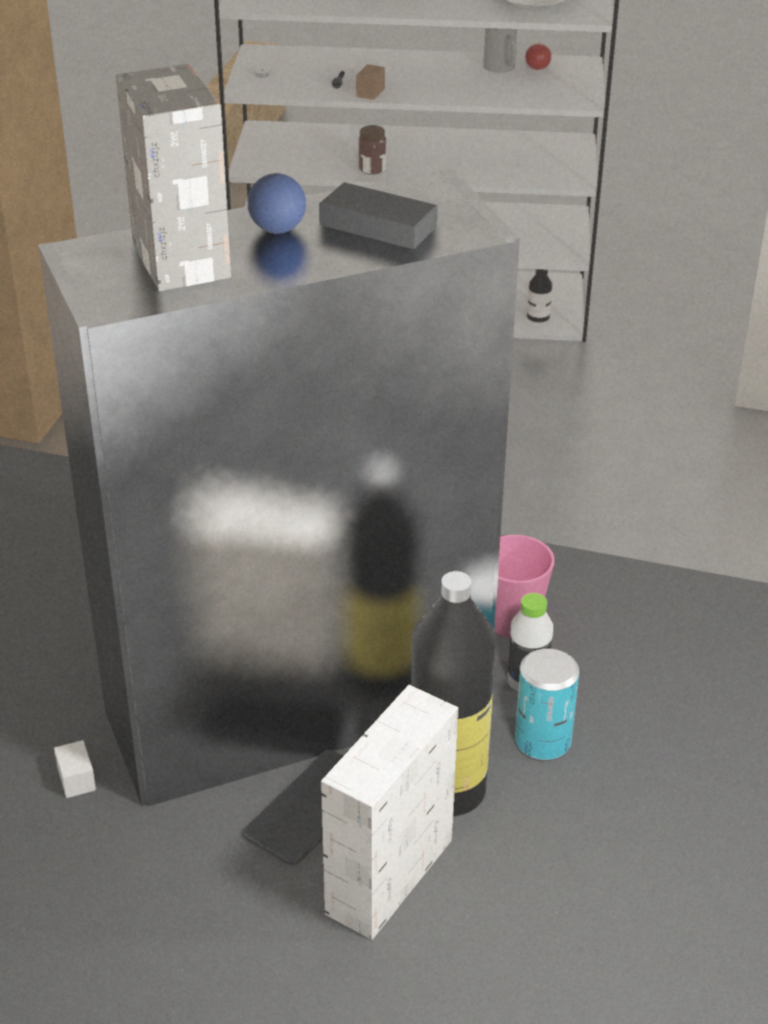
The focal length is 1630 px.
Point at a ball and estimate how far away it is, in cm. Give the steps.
Position in the image: (276, 203)
Endpoints: (276, 173), (276, 232)
Apparent span = 232 - 173 = 59 px
Real span ≈ 5.5 cm
Depth = focal length × real span / apparent span = 1630 × 5.5 / 59 = 151.9 cm
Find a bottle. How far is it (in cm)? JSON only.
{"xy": [459, 680], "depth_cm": 168.9}
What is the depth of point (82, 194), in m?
4.432
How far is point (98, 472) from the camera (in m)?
1.537
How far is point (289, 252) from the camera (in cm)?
154.5
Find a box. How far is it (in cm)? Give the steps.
Position in the image: (388, 810)
Endpoints: (324, 888), (456, 723)
Apparent span = √((456 - 324)² + (888 - 723)²) = 211 px
Real span ≈ 22.0 cm
Depth = focal length × real span / apparent span = 1630 × 22.0 / 211 = 170.0 cm
